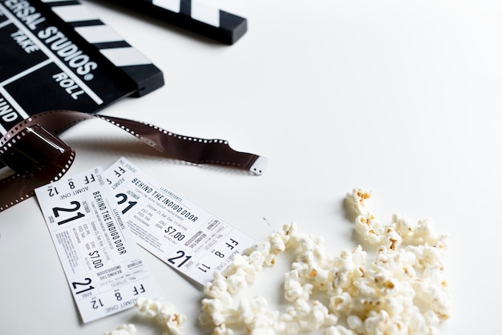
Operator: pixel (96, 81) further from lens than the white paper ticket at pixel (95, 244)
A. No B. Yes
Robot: B
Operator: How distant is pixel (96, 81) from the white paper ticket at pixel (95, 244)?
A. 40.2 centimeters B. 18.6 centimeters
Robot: B
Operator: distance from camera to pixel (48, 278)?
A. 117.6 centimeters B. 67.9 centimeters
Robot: B
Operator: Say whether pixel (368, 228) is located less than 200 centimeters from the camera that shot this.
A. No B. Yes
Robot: B
